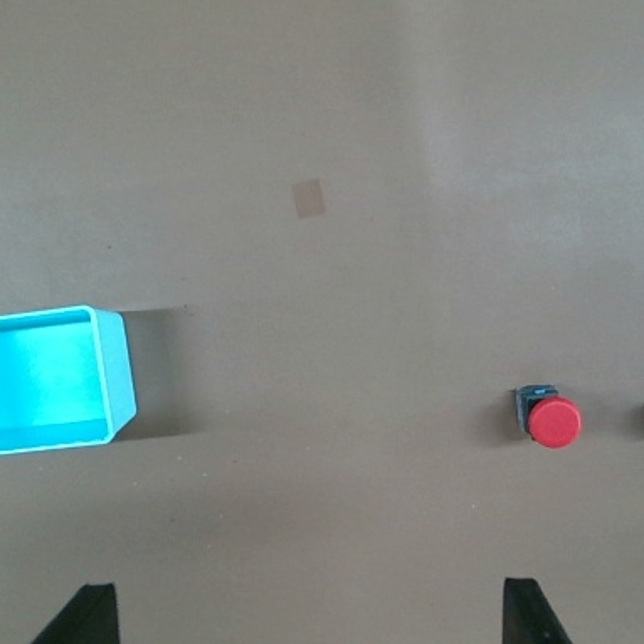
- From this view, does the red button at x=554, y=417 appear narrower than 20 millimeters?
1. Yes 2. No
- 2. No
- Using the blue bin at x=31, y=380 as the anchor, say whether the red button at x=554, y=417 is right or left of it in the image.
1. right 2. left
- 1. right
